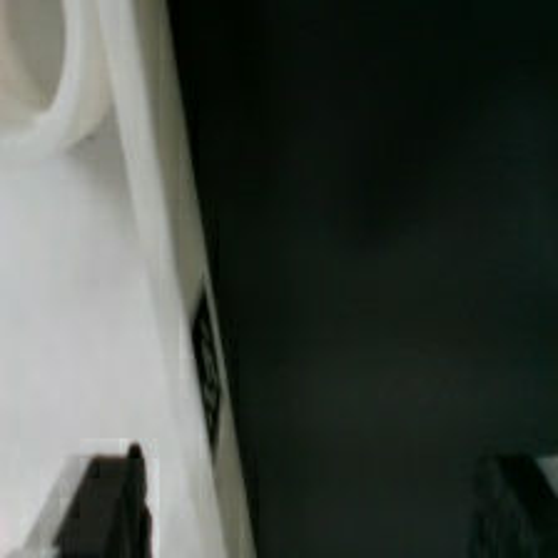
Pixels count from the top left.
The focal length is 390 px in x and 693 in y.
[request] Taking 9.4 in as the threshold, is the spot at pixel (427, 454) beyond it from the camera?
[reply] Nope.
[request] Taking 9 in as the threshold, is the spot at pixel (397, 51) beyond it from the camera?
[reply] Nope.
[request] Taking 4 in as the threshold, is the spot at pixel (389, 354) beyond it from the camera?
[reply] Yep.
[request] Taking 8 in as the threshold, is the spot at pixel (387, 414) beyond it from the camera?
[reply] Nope.
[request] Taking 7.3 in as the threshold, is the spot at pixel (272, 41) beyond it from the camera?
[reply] Nope.
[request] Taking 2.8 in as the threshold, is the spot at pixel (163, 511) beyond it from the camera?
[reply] Yep.
